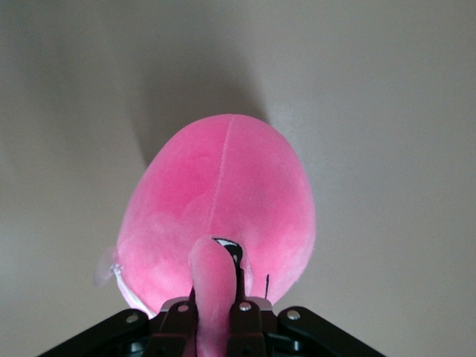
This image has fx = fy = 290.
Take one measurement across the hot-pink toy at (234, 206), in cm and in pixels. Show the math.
True size ~ 15.0 cm
Edge pixels: (157, 313), (284, 138)
Size in pixels = sqrt((284 - 157)**2 + (313 - 138)**2) = 216 px
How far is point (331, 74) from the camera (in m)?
0.345
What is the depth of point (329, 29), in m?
0.333
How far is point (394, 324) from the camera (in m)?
0.431
